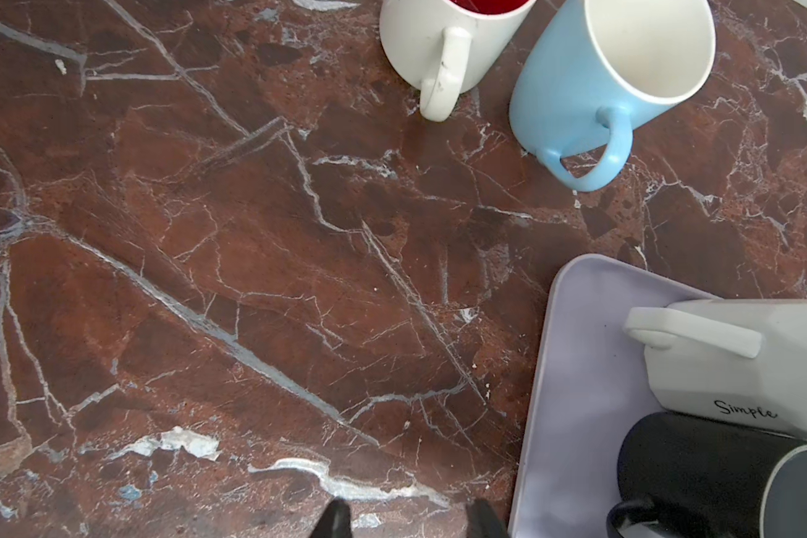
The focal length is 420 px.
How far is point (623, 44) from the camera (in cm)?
26.6
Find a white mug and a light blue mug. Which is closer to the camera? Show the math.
White mug: at (796, 367), depth ≈ 21.8 cm
Light blue mug: at (623, 52), depth ≈ 26.8 cm
Comparison: 21.8 < 26.8
Closer: white mug
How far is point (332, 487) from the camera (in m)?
0.25
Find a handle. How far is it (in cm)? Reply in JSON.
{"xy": [656, 326], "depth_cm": 27.0}
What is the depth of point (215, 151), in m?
0.26
